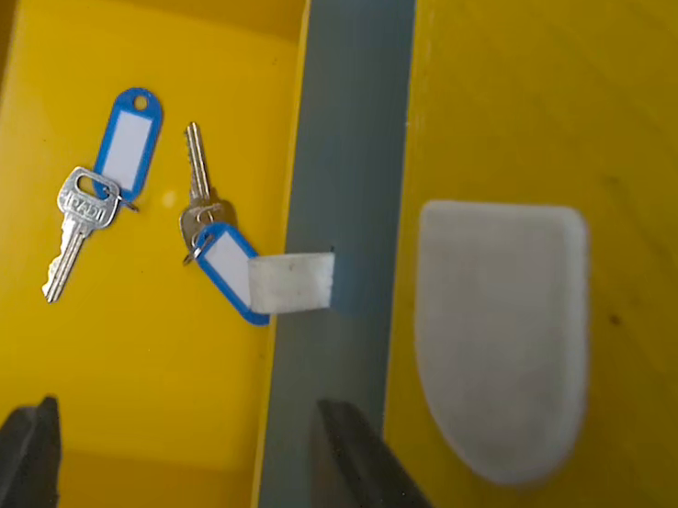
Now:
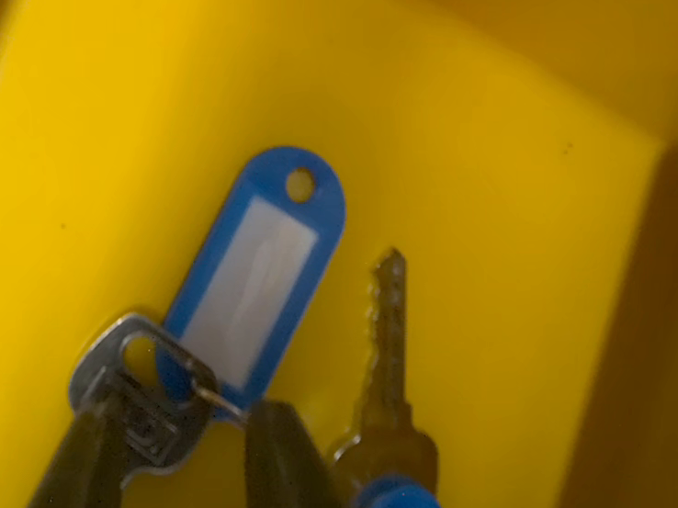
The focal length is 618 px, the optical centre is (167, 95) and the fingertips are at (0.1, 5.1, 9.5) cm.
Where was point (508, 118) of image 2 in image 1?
[239, 53]
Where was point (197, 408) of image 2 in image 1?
[113, 201]
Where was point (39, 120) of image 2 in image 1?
[27, 100]
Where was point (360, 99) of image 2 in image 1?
[164, 61]
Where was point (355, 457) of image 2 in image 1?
[192, 214]
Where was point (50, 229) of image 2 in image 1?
[39, 141]
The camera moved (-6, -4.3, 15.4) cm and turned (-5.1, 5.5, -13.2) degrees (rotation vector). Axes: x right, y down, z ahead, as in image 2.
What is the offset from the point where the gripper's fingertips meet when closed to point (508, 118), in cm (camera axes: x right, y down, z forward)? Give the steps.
Same point in image 1: (239, 53)
Lens distortion: small
With the camera's turn undone = (239, 53) rotated by (5.1, -5.5, 13.2) degrees = (194, 9)
Parallax in x = 194 - 508 = -314 px
Pixels from centre = 194 - 167 = 27 px
Depth = (focal length * move right - pixels from centre * move ahead) / parallax = (618 * (-6) - 27 * 15.4) / (-314) = (-3708 - 415.8) / (-314) = -4123.8 / (-314) = 13.1 cm
Right of the camera = (x - centre x) * depth / focal length = (508 - 167) * 13.1 / 618 = 7.2 cm
Down from the camera = (y - centre y) * depth / focal length = (118 - 95) * 13.1 / 618 = 0.5 cm
From the fingertips = (right, down, depth) - fingertips = (7.2, 0.5, 13.1) - (0.1, 5.1, 9.5) = (7.1, -4.6, 3.6) cm
Between the fingers? no
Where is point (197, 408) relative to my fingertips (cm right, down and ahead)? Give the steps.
Same point in image 1: (113, 201)
Lens distortion: small
With the camera's turn undone = (113, 201) rotated by (5.1, -5.5, 13.2) degrees = (37, 125)
Parallax in y = 125 - 408 = -283 px
Pixels from centre = 125 - 95 = 30 px
Depth = (focal length * move down - pixels from centre * move ahead) / parallax = (618 * (-4.3) - 30 * 15.4) / (-283) = (-2657.4 - 462) / (-283) = -3119.4 / (-283) = 11.0 cm
Right of the camera ≈ 0.5 cm
Down from the camera ≈ 5.2 cm
From the fingertips = (right, down, depth) - fingertips = (0.5, 5.2, 11.0) - (0.1, 5.1, 9.5) = (0.4, 0.1, 1.5) cm
Between the fingers? maybe
